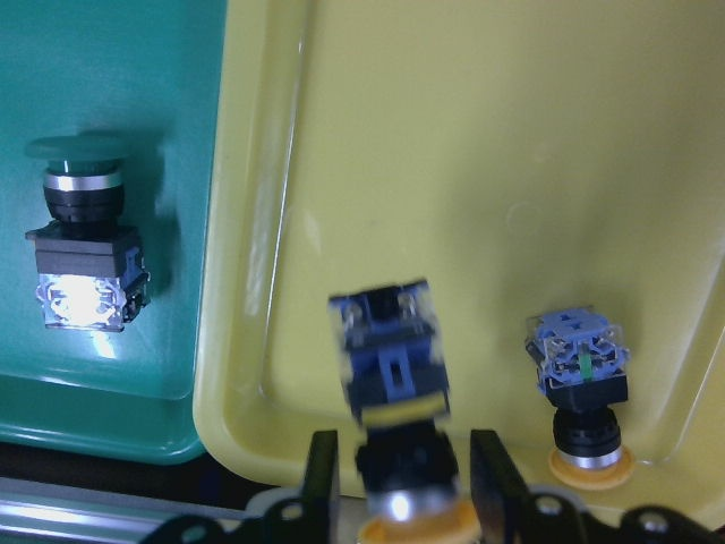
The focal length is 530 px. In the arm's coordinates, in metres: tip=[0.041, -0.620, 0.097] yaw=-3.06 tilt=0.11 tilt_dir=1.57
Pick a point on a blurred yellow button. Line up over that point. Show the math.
Blurred yellow button: at (390, 368)
Where the gripper would land: (403, 461)
Error right in the picture ~ -0.003 m
Error up in the picture ~ 0.028 m
Picture right, in the arm's axes = (cos(yaw), sin(yaw)) = (cos(-3.06), sin(-3.06)) = (-0.997, -0.082)
Picture up, in the arm's axes = (-sin(yaw), cos(yaw)) = (0.082, -0.997)
Move = error right * picture right + error up * picture up = -0.003 * (-0.997, -0.082) + 0.028 * (0.082, -0.997) = (0.005, -0.028) m
New position = tip + move = (0.041, -0.620) + (0.005, -0.028) = (0.046, -0.648) m
Distance to move = sqrt(0.005**2 + (-0.028)**2) = 0.028 m
Lined up already (within 0.02 m)? 0.028 >= 0.02, so no
